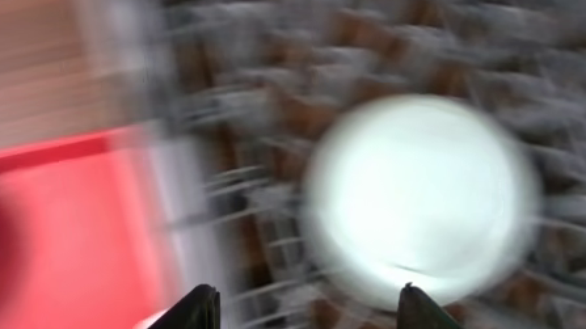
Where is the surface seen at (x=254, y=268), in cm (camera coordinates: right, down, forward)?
(-2.6, 7.1, 29.7)

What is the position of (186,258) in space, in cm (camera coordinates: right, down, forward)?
(-5.9, 5.2, 24.1)

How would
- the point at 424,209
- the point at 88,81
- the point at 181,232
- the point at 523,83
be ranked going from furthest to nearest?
the point at 88,81, the point at 523,83, the point at 181,232, the point at 424,209

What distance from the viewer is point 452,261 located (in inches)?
8.09

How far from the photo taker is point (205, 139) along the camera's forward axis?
0.31 metres

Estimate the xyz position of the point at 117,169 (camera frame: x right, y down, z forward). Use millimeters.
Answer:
(-128, 4, 315)

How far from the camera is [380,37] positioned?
30.0cm

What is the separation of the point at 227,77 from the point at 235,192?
0.08m

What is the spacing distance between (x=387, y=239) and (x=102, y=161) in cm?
21.8

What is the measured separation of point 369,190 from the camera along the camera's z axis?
21.2cm

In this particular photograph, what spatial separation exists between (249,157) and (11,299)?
0.20 meters

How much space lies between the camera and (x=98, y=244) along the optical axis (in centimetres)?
30.9

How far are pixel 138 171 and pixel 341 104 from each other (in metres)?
0.15

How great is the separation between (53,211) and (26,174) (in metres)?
0.04

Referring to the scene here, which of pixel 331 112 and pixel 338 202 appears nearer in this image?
pixel 338 202

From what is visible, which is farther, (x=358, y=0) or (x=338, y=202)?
(x=358, y=0)

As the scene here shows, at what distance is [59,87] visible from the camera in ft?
1.08

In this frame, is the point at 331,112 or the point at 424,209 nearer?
the point at 424,209

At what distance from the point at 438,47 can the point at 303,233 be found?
0.16m

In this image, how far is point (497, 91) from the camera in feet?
0.93

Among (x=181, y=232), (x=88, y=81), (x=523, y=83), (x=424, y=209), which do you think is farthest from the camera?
(x=88, y=81)

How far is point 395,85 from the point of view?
29.2 centimetres

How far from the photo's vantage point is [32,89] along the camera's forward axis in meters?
0.33
